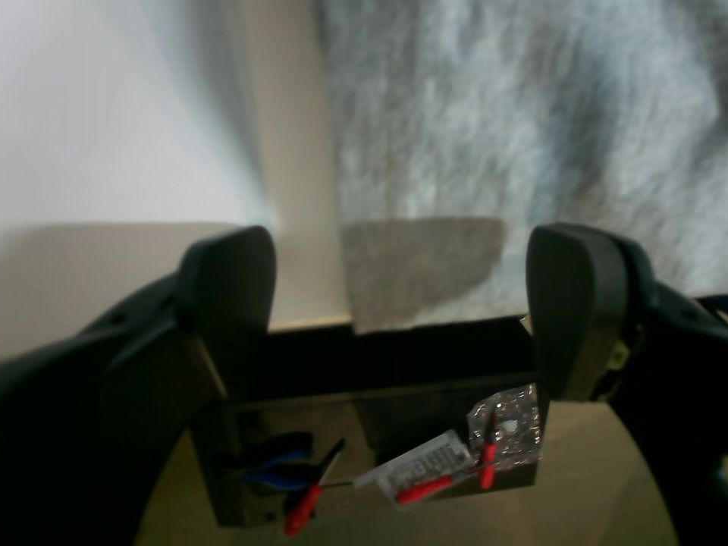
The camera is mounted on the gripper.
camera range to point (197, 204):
127 mm
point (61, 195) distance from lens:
125 mm
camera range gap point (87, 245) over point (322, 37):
22 mm
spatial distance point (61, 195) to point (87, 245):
15 mm
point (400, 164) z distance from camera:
123 mm
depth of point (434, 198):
129 mm
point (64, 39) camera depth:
110 mm
